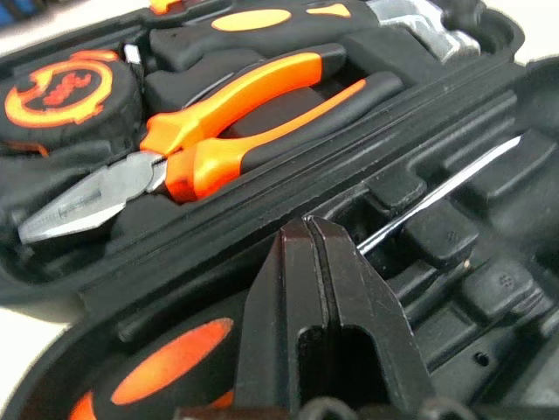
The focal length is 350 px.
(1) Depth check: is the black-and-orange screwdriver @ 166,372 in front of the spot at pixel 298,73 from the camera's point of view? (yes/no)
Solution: yes
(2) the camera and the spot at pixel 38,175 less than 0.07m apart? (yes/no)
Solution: no
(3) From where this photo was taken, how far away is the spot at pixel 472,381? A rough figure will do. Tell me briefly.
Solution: From where the picture was taken, the spot at pixel 472,381 is about 0.09m away.
